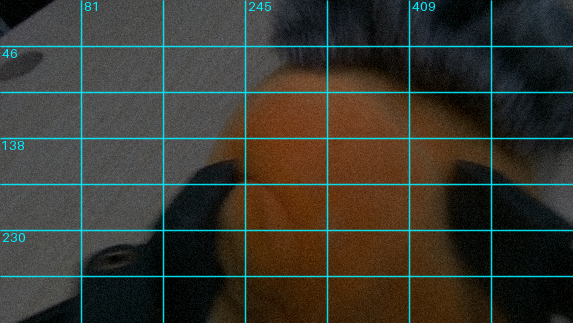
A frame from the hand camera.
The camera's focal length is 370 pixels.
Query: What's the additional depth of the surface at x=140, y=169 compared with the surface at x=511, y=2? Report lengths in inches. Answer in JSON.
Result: {"estimate_in": 5.9}
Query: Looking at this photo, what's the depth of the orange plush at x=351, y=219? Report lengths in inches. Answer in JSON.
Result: {"estimate_in": 3.0}
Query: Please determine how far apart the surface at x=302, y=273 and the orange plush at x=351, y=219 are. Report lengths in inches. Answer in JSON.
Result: {"estimate_in": 0.6}
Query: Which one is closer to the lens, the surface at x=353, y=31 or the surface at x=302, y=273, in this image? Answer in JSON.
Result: {"estimate": "surface at x=302, y=273"}
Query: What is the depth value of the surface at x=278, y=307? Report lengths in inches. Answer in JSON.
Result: {"estimate_in": 2.9}
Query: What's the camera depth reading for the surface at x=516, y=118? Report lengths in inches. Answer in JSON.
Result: {"estimate_in": 3.9}
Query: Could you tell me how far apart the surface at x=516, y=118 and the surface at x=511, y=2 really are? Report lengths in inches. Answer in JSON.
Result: {"estimate_in": 1.3}
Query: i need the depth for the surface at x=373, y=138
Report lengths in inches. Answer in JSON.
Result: {"estimate_in": 3.2}
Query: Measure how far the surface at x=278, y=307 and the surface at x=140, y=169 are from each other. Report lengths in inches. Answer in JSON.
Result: {"estimate_in": 8.0}
